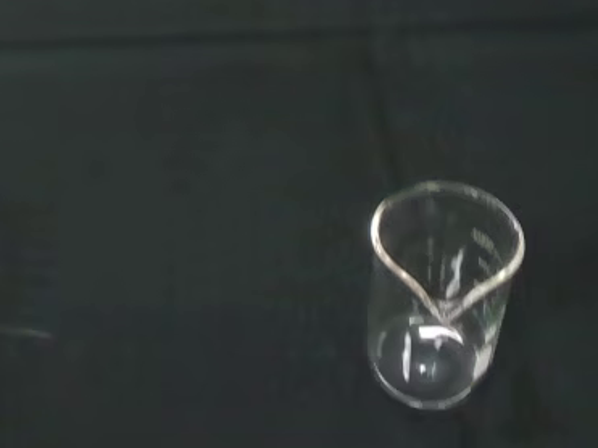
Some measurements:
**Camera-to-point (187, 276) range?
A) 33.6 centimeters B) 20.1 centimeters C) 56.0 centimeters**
C

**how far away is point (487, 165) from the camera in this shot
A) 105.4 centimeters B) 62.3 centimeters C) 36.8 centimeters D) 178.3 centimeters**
B

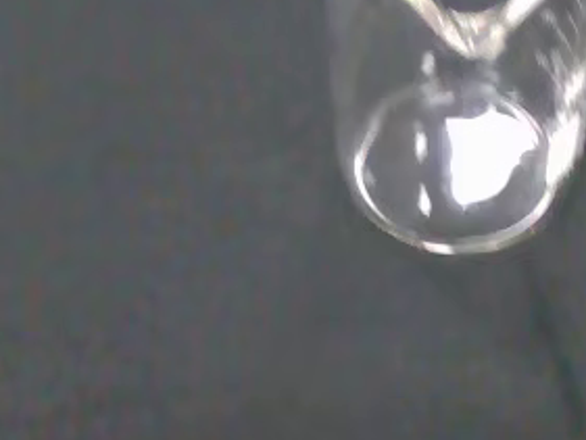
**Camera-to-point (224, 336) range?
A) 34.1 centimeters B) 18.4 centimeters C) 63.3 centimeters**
A

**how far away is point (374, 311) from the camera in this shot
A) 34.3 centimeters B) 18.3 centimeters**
A

